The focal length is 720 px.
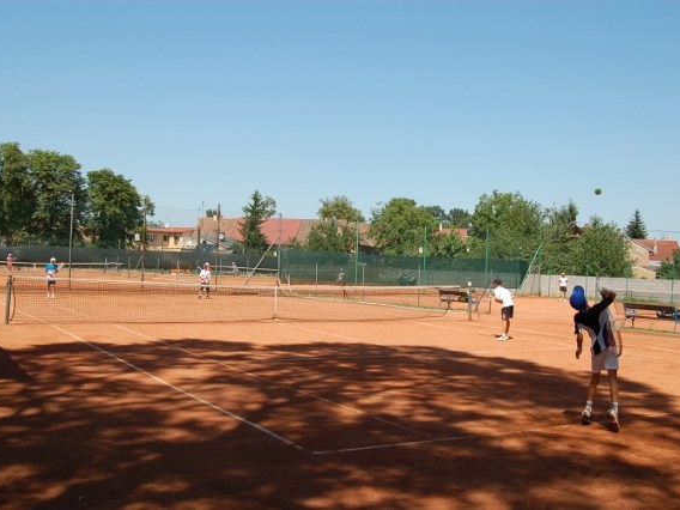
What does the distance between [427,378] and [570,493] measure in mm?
5871

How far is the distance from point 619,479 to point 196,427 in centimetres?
435

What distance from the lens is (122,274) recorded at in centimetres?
5020

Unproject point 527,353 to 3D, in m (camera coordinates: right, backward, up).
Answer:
(4.20, -16.14, -2.21)

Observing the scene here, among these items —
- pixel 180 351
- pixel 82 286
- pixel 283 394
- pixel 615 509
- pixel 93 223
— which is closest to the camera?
pixel 615 509

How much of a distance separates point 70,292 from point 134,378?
21.3m

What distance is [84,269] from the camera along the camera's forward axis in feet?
166

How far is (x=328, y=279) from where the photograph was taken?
41.5 metres

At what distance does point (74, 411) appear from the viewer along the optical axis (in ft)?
28.0

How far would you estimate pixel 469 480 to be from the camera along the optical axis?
6.37m

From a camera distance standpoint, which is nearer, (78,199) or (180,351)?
(180,351)

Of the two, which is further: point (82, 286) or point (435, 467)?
point (82, 286)

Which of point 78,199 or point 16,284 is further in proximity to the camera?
point 78,199

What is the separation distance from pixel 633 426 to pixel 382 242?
63.2m

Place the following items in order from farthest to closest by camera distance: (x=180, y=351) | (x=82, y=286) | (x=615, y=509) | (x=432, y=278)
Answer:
(x=432, y=278), (x=82, y=286), (x=180, y=351), (x=615, y=509)

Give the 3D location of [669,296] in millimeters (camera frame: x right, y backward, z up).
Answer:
(19793, -43253, -2481)

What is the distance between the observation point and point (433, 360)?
14.2 metres

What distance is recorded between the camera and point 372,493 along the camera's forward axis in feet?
19.4

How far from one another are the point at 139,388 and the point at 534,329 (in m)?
15.4

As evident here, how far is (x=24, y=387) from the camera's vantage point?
9.84 metres

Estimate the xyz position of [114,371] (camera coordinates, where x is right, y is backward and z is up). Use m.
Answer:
(-3.58, -11.41, -1.85)

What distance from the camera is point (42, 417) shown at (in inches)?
322

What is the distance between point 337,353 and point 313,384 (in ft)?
12.9
